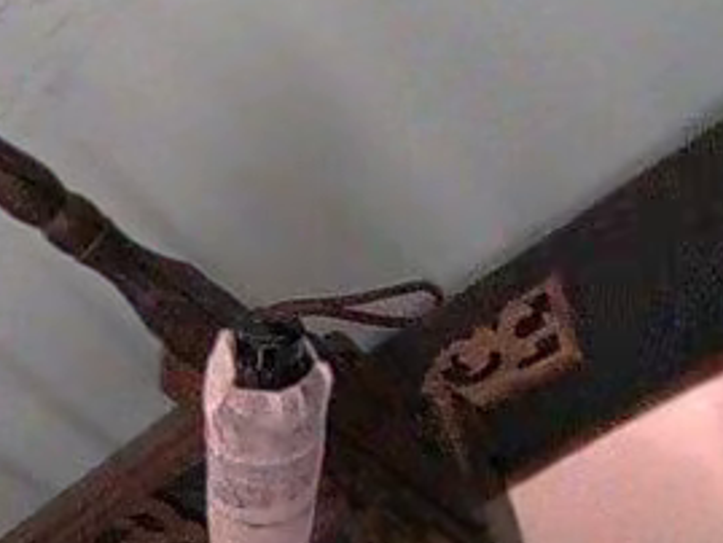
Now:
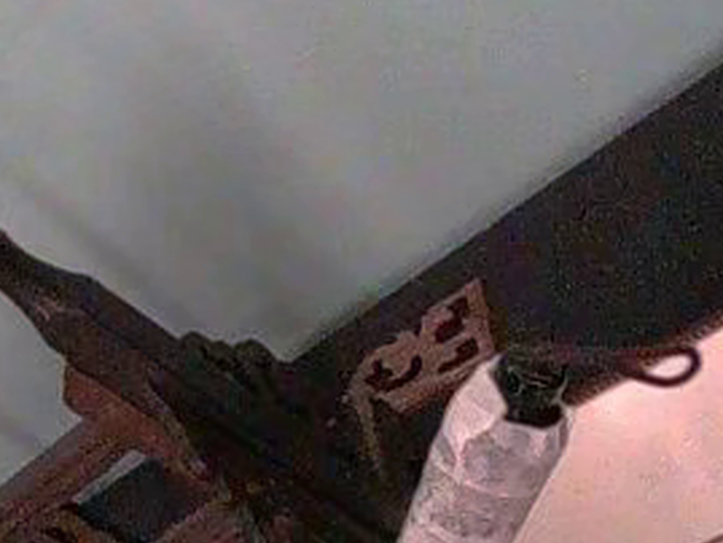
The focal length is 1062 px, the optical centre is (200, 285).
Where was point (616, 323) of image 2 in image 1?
[707, 320]
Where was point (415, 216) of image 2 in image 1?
[492, 211]
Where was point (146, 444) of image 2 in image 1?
hidden
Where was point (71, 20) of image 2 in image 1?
[159, 11]
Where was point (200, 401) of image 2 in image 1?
hidden
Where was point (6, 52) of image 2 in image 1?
[93, 43]
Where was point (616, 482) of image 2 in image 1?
[708, 478]
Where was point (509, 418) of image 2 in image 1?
moved
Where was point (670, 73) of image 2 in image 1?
out of view
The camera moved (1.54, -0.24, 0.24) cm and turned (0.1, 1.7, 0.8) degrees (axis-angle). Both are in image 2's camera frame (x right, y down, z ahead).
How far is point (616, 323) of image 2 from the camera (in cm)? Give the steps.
Same point in image 1: (707, 320)
Lens distortion: small
With the camera's turn undone = (707, 320) rotated by (-0.1, -1.7, -0.8) degrees = (669, 315)
Shift in x = 669 − 616 = 53 px
Pixels from centre = 669 − 200 = 469 px
Depth = (focal length × move right − pixels from centre × move ahead) ÷ shift = (1062 × 1.54 − 469 × 0.24) ÷ 53 = (1635.48 − 112.56) ÷ 53 = 1522.92 ÷ 53 = 28.7 cm
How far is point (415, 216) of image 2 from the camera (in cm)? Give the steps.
Same point in image 1: (492, 211)
Lens distortion: small
With the camera's turn undone = (492, 211) rotated by (-0.1, -1.7, -0.8) degrees = (457, 210)
Shift in x = 457 − 415 = 42 px
Pixels from centre = 457 − 200 = 257 px
Depth = (focal length × move right − pixels from centre × move ahead) ÷ shift = (1062 × 1.54 − 257 × 0.24) ÷ 42 = (1635.48 − 61.68) ÷ 42 = 1573.8 ÷ 42 = 37.5 cm
